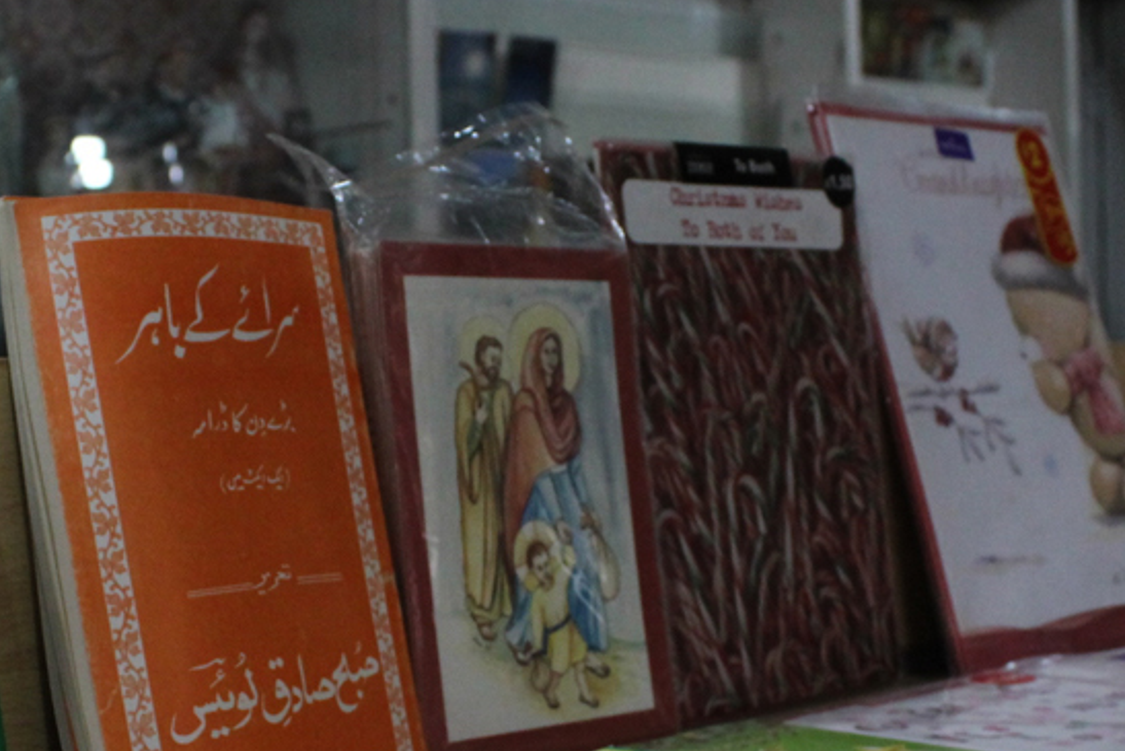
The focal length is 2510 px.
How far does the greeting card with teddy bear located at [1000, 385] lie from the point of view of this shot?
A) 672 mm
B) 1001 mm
B
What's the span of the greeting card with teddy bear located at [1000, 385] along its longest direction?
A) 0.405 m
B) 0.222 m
B
